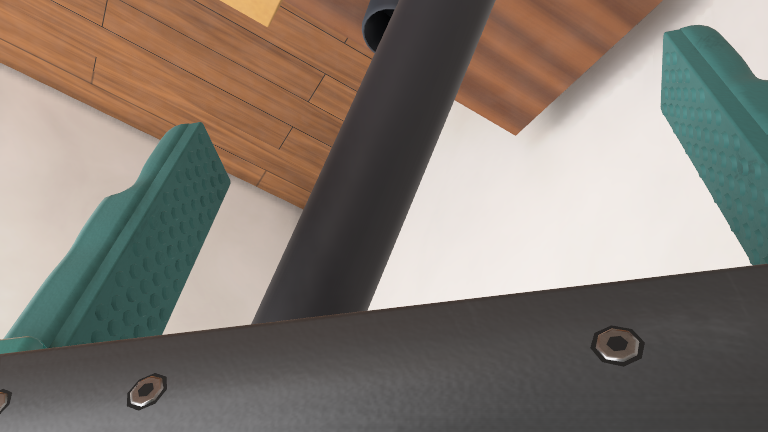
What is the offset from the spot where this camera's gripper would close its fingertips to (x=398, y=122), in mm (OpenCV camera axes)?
(-6, 0, 15)

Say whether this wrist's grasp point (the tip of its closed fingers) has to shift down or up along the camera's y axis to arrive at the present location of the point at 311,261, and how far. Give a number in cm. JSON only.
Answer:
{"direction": "down", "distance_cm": 3.7}

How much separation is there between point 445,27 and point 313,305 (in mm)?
86

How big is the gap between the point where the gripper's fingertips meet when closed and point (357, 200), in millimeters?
28

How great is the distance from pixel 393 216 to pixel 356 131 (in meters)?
0.03

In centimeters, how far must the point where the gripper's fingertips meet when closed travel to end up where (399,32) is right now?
3.7

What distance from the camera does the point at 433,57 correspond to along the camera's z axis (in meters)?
0.17

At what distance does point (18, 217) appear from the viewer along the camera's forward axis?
5.824ft

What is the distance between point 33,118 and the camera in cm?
195.2

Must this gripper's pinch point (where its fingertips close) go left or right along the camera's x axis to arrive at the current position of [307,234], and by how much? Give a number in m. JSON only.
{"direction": "left", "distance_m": 0.030}

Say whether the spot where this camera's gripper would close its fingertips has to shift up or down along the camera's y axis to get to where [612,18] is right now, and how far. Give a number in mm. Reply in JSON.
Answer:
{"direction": "up", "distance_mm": 192}

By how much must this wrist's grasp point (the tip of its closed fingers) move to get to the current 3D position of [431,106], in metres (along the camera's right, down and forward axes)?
(0.004, -0.006, 0.020)

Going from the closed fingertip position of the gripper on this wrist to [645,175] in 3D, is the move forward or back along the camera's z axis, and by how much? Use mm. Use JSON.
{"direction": "forward", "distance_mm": 467}

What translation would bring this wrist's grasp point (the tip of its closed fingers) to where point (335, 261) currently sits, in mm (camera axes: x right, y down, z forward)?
(-22, 37, 6)

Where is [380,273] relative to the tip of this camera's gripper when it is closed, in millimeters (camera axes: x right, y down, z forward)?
(-11, 41, 15)

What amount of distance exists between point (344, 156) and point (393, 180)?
1.5cm

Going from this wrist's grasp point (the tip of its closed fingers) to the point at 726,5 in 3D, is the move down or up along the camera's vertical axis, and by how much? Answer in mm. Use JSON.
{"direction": "up", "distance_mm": 191}

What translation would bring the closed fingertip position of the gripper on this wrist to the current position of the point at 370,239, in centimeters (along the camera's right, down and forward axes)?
(-1.3, 3.1, 1.0)

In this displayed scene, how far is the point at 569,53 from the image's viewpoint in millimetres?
708

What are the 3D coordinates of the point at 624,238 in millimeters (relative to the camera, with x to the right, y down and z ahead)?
(239, 22, 602)
